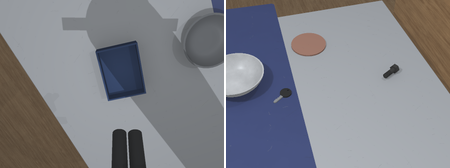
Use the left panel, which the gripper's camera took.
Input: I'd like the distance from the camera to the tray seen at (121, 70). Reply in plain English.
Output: In camera coordinates, the tray seen at (121, 70) has a depth of 330 mm.
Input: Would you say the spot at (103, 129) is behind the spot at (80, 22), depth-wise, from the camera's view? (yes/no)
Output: Yes.
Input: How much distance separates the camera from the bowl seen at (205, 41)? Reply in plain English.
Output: The bowl seen at (205, 41) sits 310 mm from the camera.
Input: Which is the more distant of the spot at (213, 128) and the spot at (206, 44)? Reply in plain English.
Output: Of the spot at (213, 128) and the spot at (206, 44), the camera is farther from the spot at (213, 128).
